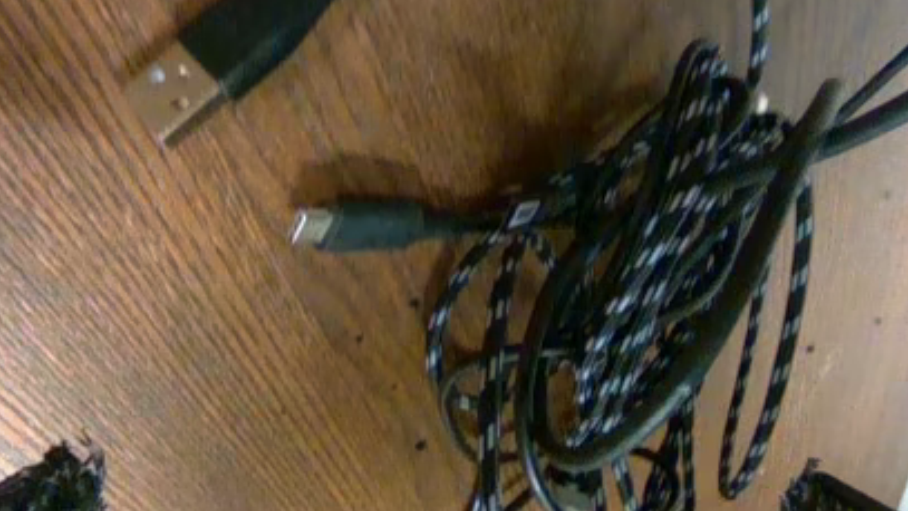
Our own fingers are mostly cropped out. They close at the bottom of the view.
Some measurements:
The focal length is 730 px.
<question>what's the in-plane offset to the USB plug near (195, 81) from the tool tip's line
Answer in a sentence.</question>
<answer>Lining the jaws up with the USB plug near (195, 81) requires a translation of 0.046m left and 0.042m up.</answer>
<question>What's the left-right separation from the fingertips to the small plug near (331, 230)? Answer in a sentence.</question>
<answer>In the left-right direction, the small plug near (331, 230) is displaced from the claw by 0.026m left.</answer>
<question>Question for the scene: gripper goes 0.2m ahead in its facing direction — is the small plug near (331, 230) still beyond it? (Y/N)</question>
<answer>N.</answer>
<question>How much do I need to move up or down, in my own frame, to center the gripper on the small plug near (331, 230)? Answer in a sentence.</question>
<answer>In gripper coordinates, the vertical delta from the gripper's pointing axis to the small plug near (331, 230) is 0.005m up.</answer>
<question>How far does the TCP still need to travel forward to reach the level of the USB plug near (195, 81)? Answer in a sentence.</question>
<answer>To be level with the USB plug near (195, 81), the gripper must still advance 0.060m.</answer>
